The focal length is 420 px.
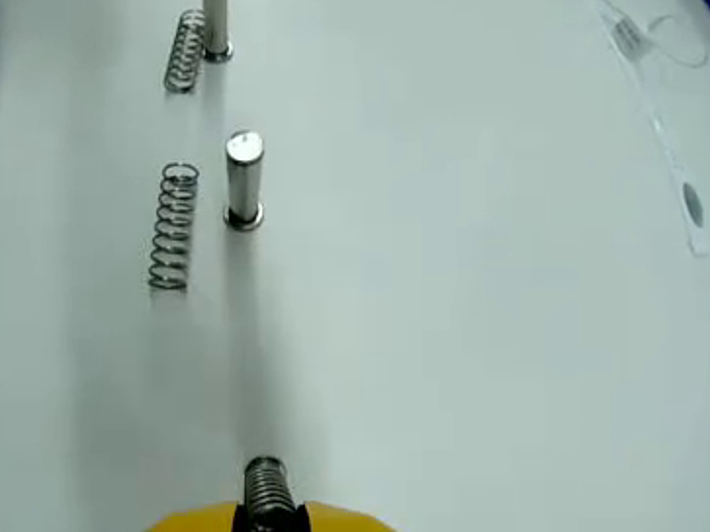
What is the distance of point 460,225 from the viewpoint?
0.195 meters

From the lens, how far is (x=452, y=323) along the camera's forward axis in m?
0.182

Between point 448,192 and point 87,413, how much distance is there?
0.190 meters

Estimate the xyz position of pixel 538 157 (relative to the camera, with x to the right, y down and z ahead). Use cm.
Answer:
(11.1, -6.5, 22.4)

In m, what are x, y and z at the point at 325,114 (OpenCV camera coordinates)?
(-0.012, -0.074, 0.191)

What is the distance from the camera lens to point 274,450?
0.148 m

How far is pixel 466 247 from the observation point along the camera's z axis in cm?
19.3

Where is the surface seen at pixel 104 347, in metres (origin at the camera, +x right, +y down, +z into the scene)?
(-0.098, 0.031, 0.140)

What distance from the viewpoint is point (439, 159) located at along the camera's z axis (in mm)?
202

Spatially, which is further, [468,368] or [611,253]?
[611,253]

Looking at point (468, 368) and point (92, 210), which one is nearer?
point (92, 210)

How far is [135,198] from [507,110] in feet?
0.685

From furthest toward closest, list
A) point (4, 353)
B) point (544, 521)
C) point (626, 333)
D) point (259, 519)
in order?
point (626, 333)
point (544, 521)
point (4, 353)
point (259, 519)

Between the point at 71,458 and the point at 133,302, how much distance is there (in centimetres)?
7.2

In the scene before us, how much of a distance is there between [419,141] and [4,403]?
23.0 cm

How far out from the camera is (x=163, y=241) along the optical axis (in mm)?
157

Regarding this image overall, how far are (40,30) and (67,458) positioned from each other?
0.243 meters

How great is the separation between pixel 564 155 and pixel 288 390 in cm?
21.4

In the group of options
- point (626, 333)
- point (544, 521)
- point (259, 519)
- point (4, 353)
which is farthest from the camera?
point (626, 333)

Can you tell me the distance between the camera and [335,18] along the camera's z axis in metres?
0.212

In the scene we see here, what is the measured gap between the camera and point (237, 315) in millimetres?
157

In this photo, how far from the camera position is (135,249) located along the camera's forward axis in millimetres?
153
